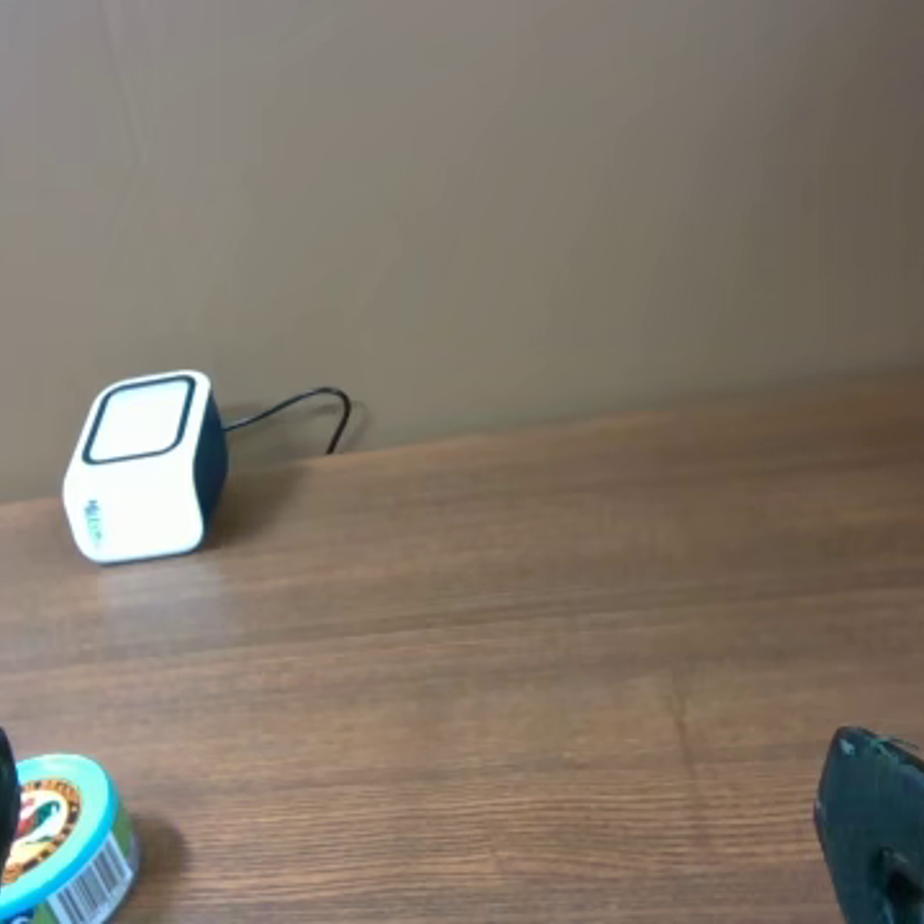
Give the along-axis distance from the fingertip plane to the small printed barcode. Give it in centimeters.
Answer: 13.4 centimeters
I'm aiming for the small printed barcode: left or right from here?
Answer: Left
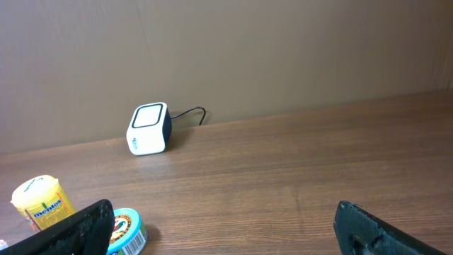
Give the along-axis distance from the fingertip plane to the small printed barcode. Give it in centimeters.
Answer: 13.2 centimeters
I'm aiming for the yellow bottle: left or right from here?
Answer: Left
